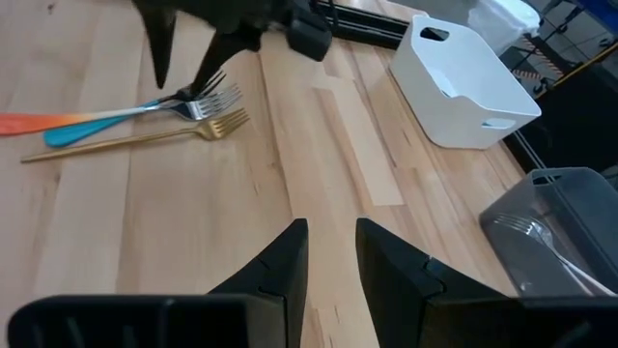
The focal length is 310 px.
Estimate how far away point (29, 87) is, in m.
0.27
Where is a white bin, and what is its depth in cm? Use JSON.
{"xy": [473, 105], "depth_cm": 36.9}
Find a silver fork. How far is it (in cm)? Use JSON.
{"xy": [526, 225], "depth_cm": 31.4}
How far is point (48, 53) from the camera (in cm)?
30.0
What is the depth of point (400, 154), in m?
0.40
